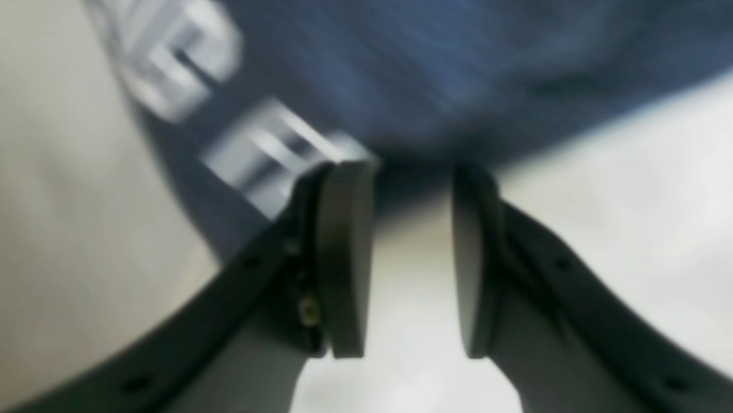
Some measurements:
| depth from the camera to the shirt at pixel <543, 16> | 6.3 in |
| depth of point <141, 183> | 7.3 in |
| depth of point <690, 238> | 5.9 in |
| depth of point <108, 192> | 7.4 in |
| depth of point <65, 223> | 7.4 in |
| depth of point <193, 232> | 7.0 in |
